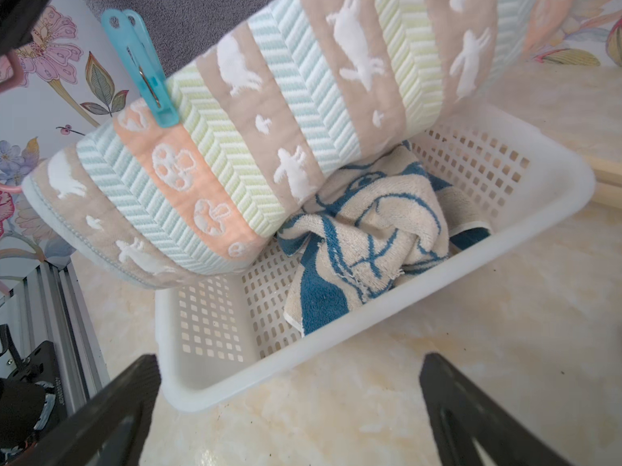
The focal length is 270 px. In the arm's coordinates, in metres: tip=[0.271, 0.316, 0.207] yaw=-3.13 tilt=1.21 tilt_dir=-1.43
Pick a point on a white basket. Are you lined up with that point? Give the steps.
White basket: pixel (223, 329)
Where the gripper would land if lowered vertically: (364, 434)
Error right in the image: about -0.125 m
Error up in the image: about 0.082 m
Image right, in the arm's axes = (cos(yaw), sin(yaw)) = (cos(-3.13), sin(-3.13)) = (-1.000, -0.012)
Image up, in the arm's axes = (-sin(yaw), cos(yaw)) = (0.012, -1.000)
Move = error right * image right + error up * image up = -0.125 * (-1.000, -0.012) + 0.082 * (0.012, -1.000) = (0.126, -0.081) m
Target = tip + move = (0.271, 0.316) + (0.126, -0.081) = (0.397, 0.235) m
Distance to move = sqrt(0.126^2 + (-0.081)^2) = 0.150 m
Lined up (within 0.02 m)? 0.150 >= 0.02, so no
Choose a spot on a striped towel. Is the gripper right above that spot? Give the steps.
Striped towel: pixel (371, 230)
Where the gripper would land if lowered vertically: (364, 434)
Error right in the image: about 0.040 m
Error up in the image: about 0.115 m
Image right, in the arm's axes = (cos(yaw), sin(yaw)) = (cos(-3.13), sin(-3.13)) = (-1.000, -0.012)
Image up, in the arm's axes = (-sin(yaw), cos(yaw)) = (0.012, -1.000)
Move = error right * image right + error up * image up = 0.040 * (-1.000, -0.012) + 0.115 * (0.012, -1.000) = (-0.039, -0.115) m
Target = tip + move = (0.271, 0.316) + (-0.039, -0.115) = (0.232, 0.201) m
Distance to move = sqrt((-0.039)^2 + (-0.115)^2) = 0.121 m
Lined up (within 0.02 m)? 0.121 >= 0.02, so no
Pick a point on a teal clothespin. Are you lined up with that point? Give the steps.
Teal clothespin: pixel (130, 37)
Where the gripper would land if lowered vertically: (364, 434)
Error right in the image: about -0.059 m
Error up in the image: about 0.134 m
Image right, in the arm's axes = (cos(yaw), sin(yaw)) = (cos(-3.13), sin(-3.13)) = (-1.000, -0.012)
Image up, in the arm's axes = (-sin(yaw), cos(yaw)) = (0.012, -1.000)
Move = error right * image right + error up * image up = -0.059 * (-1.000, -0.012) + 0.134 * (0.012, -1.000) = (0.061, -0.133) m
Target = tip + move = (0.271, 0.316) + (0.061, -0.133) = (0.332, 0.183) m
Distance to move = sqrt(0.061^2 + (-0.133)^2) = 0.146 m
Lined up (within 0.02 m)? 0.146 >= 0.02, so no
